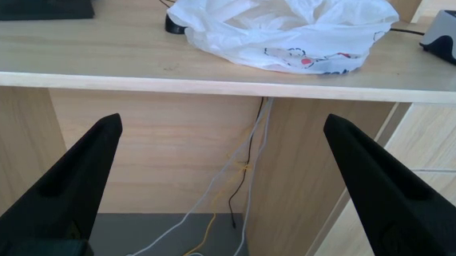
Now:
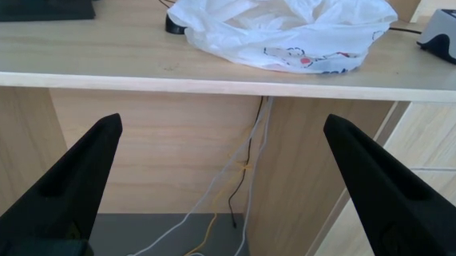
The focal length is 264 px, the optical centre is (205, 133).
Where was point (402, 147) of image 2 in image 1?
[402, 149]
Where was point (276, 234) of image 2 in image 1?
[276, 234]
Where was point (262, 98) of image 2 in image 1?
[262, 99]
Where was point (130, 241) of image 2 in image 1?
[129, 241]
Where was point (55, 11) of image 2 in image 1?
[54, 10]
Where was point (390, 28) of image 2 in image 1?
[392, 29]
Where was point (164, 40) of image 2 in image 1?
[164, 40]
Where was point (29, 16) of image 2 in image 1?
[28, 15]
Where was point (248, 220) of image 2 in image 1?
[248, 220]
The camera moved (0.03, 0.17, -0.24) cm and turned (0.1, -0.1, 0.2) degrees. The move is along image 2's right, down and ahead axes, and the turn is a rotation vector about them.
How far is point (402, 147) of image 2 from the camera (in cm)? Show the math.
In image 1: (402, 149)
Lens distortion: small
Without the rotation = (402, 149) rotated by (-0.1, 0.1, -0.2) degrees = (403, 149)
Parallax in y = 149 − 147 = 2 px, too small to triangulate
Estimated depth ≈ 42.1 cm
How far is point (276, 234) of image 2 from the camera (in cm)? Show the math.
In image 1: (276, 234)
Lens distortion: small
Without the rotation = (276, 234) rotated by (-0.1, 0.1, -0.2) degrees = (277, 234)
Parallax in x = 277 − 276 = 1 px, too small to triangulate
Estimated depth ≈ 80.9 cm
